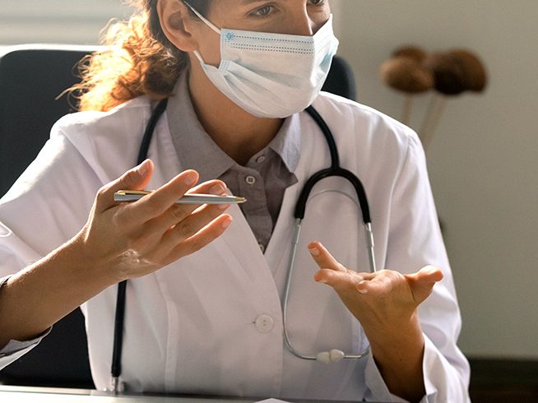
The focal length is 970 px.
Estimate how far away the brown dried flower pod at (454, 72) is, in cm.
261.3
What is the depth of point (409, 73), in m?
2.588
